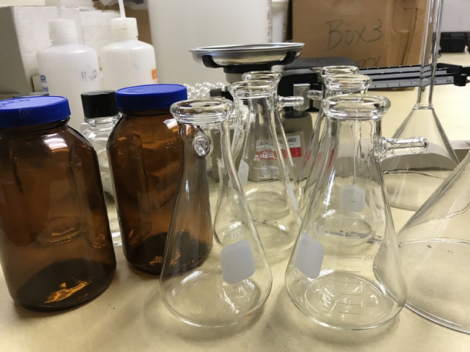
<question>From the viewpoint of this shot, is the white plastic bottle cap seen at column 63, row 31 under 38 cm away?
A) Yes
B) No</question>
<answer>B</answer>
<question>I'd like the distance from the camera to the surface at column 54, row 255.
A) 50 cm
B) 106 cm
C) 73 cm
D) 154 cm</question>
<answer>A</answer>
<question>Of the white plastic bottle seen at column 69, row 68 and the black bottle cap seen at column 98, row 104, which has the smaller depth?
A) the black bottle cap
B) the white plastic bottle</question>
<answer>A</answer>
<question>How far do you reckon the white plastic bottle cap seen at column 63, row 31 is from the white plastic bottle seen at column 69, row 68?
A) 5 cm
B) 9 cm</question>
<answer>A</answer>
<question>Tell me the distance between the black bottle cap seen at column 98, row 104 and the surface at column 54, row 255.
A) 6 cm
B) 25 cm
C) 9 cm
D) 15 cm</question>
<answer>D</answer>
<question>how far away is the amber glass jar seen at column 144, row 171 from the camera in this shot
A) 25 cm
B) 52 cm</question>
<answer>B</answer>
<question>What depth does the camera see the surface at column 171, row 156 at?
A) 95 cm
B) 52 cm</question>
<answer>B</answer>
